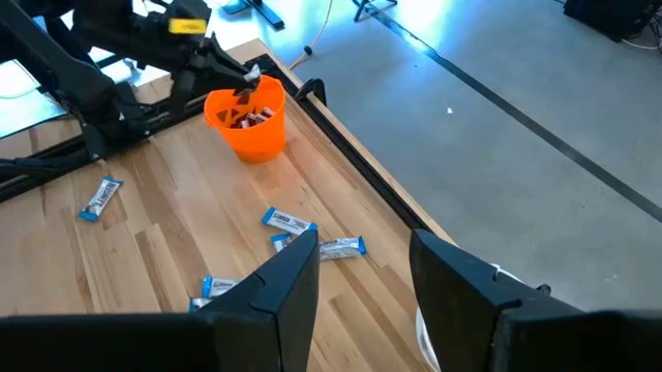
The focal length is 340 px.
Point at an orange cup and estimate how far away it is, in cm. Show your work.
Pixel: (256, 143)
Opposite edges: (221, 132), (284, 112)
Span in pixels = sqrt((284 - 221)^2 + (132 - 112)^2) = 66 px
Actual span: about 11.6 cm
Distance = focal length * actual span / span in pixels = 340 * 11.6 / 66 = 59.8 cm
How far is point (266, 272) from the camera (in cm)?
7.4
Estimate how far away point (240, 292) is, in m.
0.06
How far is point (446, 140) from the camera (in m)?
1.81
